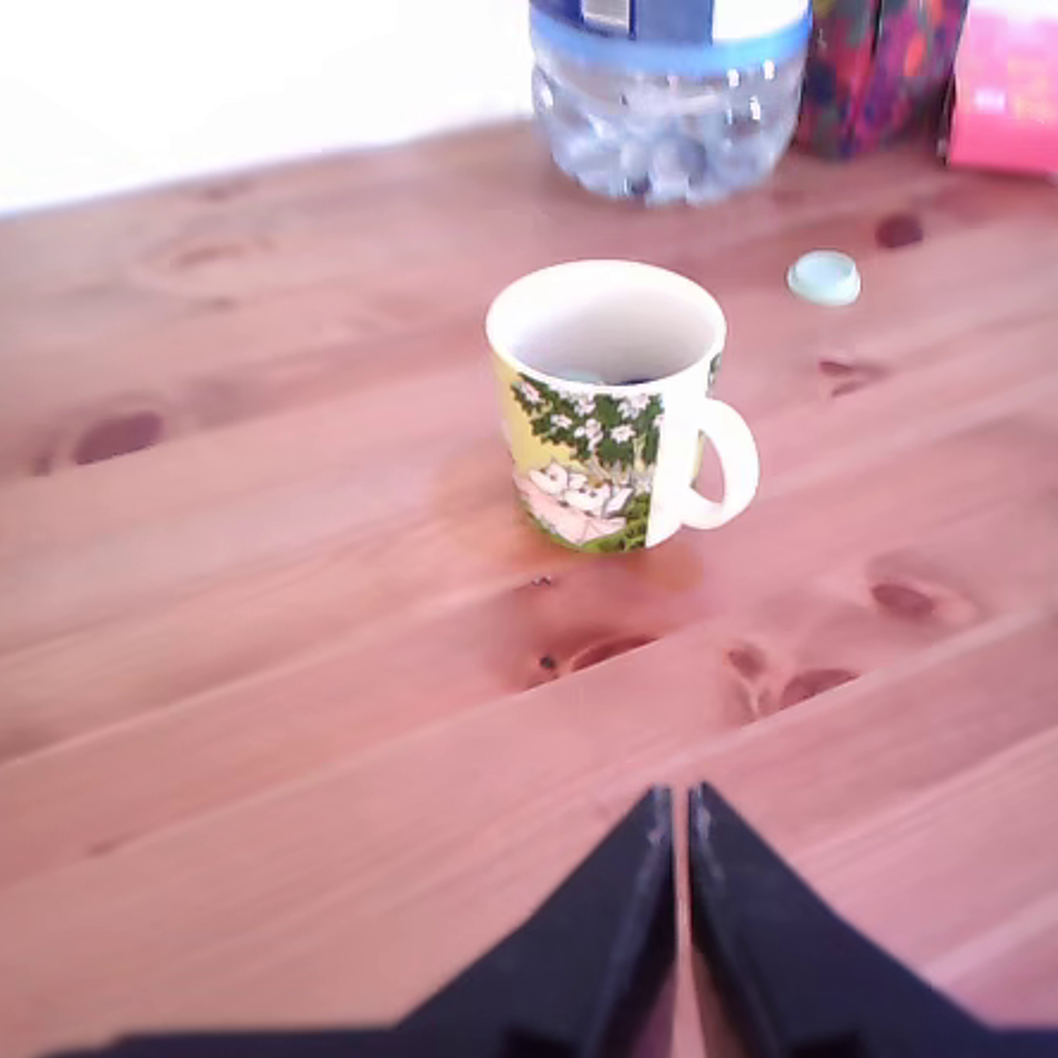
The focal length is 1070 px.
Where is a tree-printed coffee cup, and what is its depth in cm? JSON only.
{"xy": [608, 346], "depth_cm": 41.6}
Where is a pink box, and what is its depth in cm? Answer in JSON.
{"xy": [1037, 108], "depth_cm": 62.5}
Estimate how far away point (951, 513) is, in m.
0.43
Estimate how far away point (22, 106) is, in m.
0.55
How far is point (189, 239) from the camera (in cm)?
56.0
